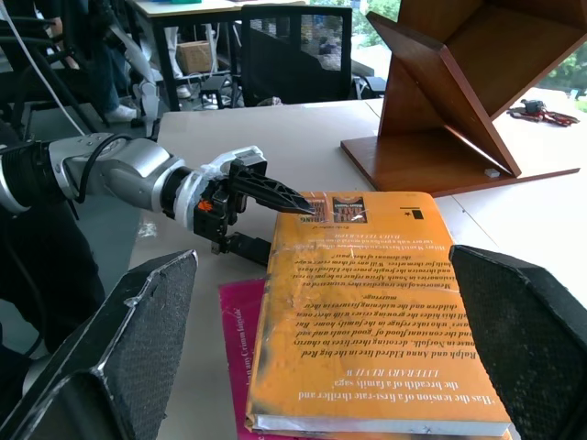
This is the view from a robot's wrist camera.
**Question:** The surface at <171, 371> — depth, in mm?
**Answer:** Roughly 78 millimetres

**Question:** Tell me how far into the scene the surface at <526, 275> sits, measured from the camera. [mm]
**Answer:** Roughly 72 millimetres

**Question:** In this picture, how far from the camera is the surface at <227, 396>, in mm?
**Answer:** Roughly 253 millimetres

